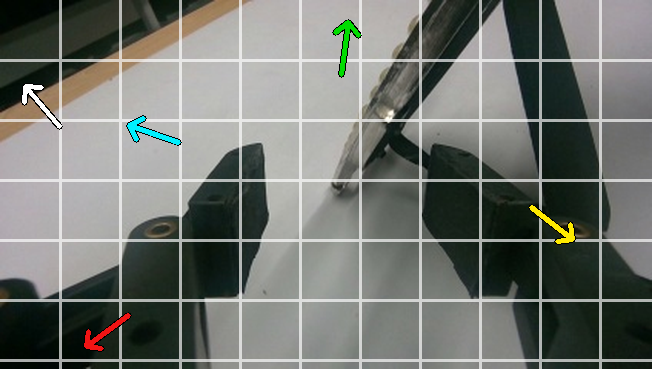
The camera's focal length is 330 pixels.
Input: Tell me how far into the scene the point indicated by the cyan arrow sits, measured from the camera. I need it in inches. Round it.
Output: 11 inches
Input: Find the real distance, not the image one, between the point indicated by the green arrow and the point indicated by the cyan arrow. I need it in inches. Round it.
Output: 10 inches
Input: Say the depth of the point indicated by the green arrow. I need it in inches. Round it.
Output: 14 inches
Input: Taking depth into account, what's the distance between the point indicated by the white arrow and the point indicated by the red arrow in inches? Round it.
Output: 71 inches
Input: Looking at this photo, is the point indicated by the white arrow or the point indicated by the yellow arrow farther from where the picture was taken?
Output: the point indicated by the white arrow
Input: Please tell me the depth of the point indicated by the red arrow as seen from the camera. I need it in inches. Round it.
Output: 3 inches
